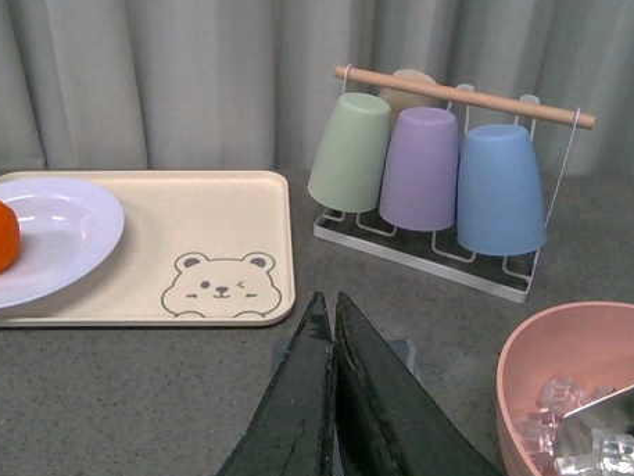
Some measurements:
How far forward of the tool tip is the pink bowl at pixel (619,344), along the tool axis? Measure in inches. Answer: about 8.3 inches
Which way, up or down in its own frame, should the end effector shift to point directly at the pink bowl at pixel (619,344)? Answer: down
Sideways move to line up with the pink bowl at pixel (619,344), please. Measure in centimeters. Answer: right by 24.6 centimeters
